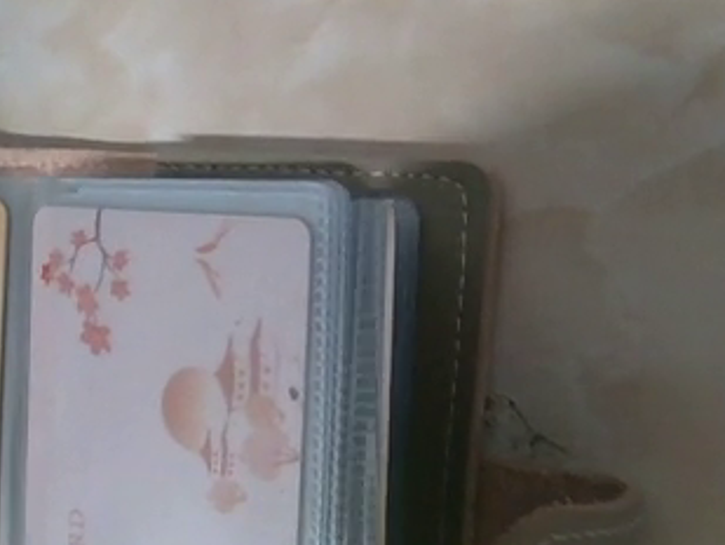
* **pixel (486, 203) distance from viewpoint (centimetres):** 12.8
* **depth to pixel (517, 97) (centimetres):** 12.7
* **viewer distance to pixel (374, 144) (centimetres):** 13.7
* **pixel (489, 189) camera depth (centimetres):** 12.8
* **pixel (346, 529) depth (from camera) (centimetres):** 12.8
